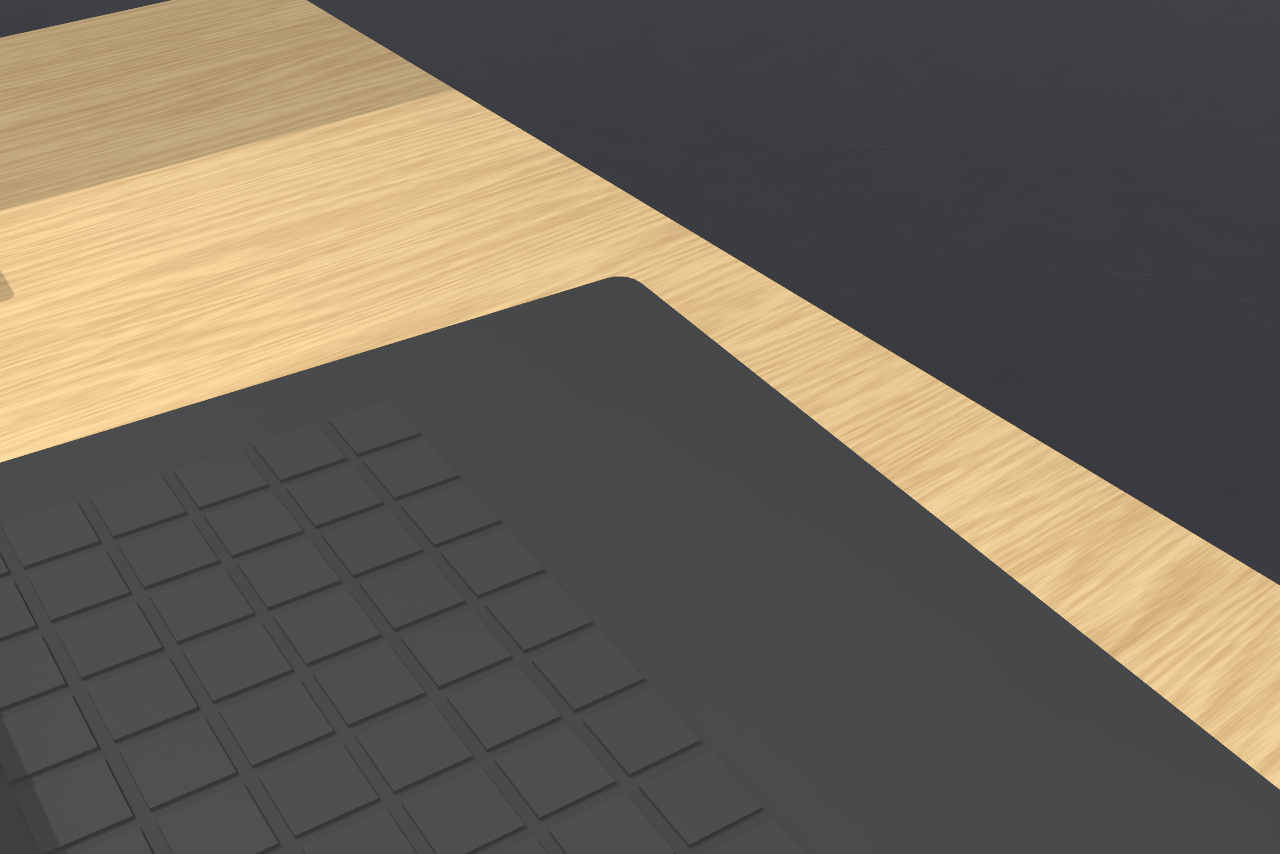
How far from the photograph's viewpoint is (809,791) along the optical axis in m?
0.286

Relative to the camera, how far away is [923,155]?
194.6 centimetres

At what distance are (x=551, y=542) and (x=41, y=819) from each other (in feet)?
0.382

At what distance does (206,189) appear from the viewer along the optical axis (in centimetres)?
49.8

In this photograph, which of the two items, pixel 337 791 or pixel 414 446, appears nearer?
pixel 337 791

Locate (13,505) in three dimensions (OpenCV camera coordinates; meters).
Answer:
(-0.137, 0.017, 0.345)

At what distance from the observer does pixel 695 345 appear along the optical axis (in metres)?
0.407

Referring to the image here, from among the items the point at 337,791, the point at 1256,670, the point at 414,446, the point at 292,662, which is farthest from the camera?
the point at 414,446

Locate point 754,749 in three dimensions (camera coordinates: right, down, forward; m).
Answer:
(0.021, 0.060, 0.294)

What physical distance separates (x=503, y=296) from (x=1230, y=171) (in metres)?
1.697

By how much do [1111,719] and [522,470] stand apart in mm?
139

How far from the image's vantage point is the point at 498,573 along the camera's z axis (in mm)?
330

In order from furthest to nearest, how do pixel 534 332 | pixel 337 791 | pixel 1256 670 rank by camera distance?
pixel 534 332 → pixel 1256 670 → pixel 337 791

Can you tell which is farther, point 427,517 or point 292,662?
point 427,517

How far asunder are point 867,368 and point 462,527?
0.137 metres

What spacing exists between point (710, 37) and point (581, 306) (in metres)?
1.890

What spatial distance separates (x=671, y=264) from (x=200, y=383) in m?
0.142

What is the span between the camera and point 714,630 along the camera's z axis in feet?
1.050

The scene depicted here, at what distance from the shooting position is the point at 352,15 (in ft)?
7.399

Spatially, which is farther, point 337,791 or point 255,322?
point 255,322

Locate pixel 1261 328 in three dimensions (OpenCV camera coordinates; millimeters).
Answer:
(648, -103, 1639)

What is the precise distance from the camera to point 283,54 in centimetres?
58.7

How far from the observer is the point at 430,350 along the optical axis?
40.1 cm
